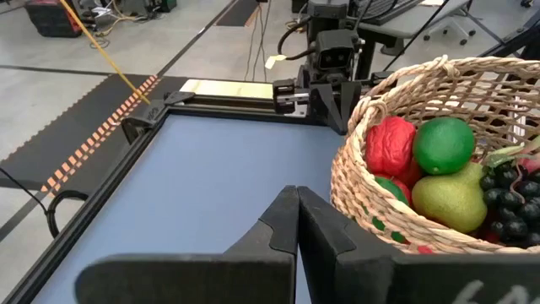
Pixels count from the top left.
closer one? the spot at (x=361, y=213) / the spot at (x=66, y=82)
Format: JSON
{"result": "spot at (x=361, y=213)"}
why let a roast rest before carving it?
Resting helps the meat hold on to its juices when it's cut.
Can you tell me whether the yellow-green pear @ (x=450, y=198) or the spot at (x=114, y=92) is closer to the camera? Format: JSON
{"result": "yellow-green pear @ (x=450, y=198)"}
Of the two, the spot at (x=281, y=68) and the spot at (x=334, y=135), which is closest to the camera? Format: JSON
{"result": "spot at (x=334, y=135)"}
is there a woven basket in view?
Yes, there's a woven basket on the right side.
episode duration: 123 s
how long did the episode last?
The episode lasted 123 s.
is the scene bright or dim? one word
Bright
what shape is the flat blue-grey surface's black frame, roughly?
It looks rectangular, with straight edges.
